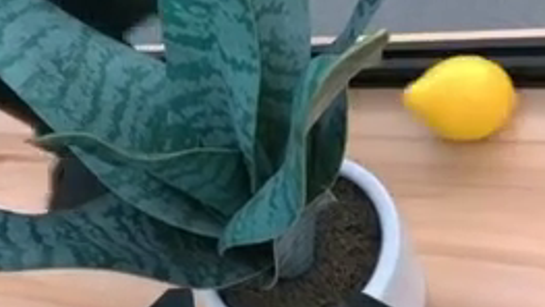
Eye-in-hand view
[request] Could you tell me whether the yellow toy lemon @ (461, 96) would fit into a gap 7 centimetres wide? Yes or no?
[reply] Yes.
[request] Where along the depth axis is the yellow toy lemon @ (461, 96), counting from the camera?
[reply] 34.1 centimetres.
